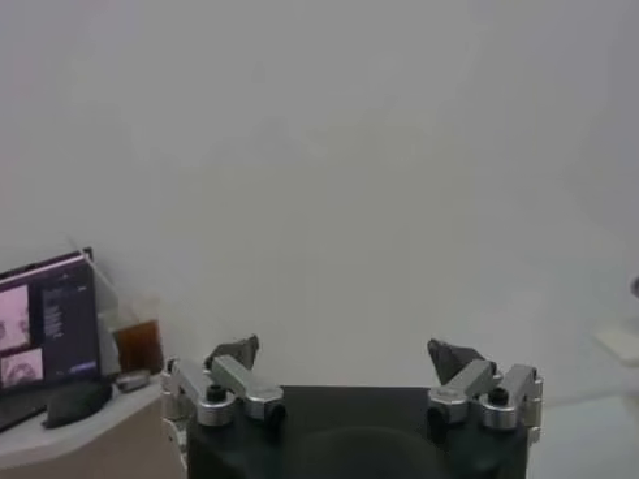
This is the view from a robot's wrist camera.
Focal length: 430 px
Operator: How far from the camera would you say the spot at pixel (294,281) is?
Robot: 777 mm
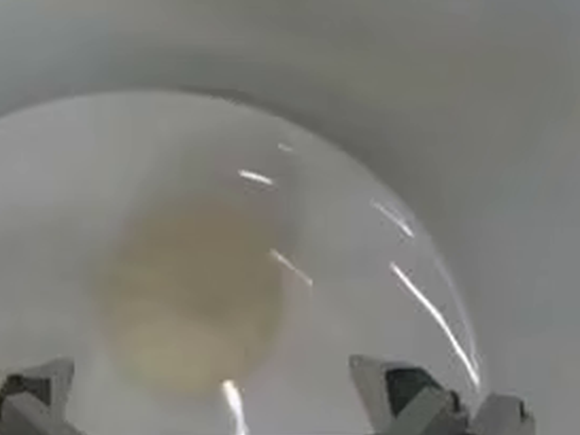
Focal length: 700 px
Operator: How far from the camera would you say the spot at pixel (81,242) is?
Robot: 288 mm
